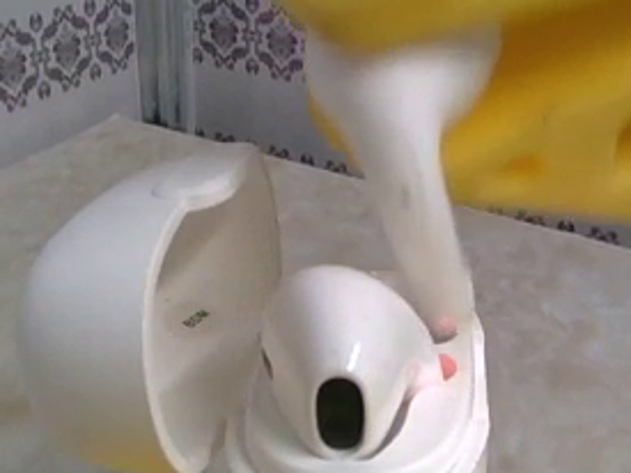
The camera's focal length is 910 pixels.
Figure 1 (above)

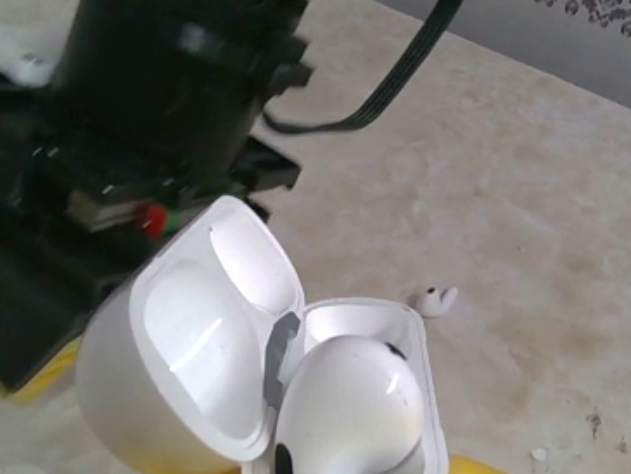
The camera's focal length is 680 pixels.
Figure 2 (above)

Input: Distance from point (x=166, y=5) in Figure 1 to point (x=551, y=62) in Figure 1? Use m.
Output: ~0.768 m
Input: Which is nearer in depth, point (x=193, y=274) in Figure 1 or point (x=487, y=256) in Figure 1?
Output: point (x=193, y=274) in Figure 1
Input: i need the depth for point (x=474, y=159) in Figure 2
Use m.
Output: ~0.495 m
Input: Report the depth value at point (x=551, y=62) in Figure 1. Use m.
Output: ~0.079 m
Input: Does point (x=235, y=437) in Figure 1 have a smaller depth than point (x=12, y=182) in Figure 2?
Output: yes
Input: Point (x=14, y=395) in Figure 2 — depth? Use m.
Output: ~0.195 m
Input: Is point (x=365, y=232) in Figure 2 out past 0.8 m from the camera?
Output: no
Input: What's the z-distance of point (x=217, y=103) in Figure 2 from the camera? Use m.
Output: ~0.180 m
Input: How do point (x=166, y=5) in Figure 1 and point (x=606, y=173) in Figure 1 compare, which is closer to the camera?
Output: point (x=606, y=173) in Figure 1
